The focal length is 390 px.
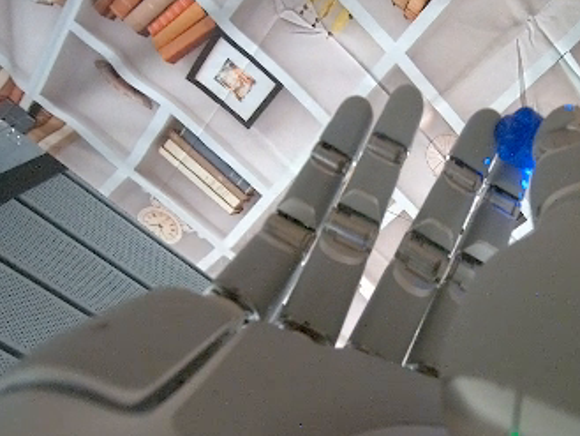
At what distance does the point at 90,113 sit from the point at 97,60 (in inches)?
3.37

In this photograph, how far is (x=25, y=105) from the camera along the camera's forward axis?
0.80 meters

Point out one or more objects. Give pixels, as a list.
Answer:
- small translucent blue pen cap (517,133)

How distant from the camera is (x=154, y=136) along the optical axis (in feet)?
2.44

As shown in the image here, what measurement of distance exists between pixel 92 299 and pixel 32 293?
0.478 feet

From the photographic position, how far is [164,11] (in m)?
0.65

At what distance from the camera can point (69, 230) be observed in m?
1.56

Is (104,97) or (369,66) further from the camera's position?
(104,97)

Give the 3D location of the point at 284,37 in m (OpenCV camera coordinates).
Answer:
(0.001, -0.230, 0.593)

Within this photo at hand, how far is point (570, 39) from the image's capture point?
455 mm

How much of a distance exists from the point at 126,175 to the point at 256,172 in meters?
0.24

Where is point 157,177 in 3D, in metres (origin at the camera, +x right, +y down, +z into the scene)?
(-0.213, -0.060, 0.774)

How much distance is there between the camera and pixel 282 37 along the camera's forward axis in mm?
593

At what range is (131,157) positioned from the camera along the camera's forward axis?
0.78 metres

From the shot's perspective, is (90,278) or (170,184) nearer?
(170,184)

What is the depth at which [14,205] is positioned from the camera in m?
1.51

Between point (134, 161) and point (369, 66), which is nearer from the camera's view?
point (369, 66)

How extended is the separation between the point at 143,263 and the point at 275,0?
1247mm
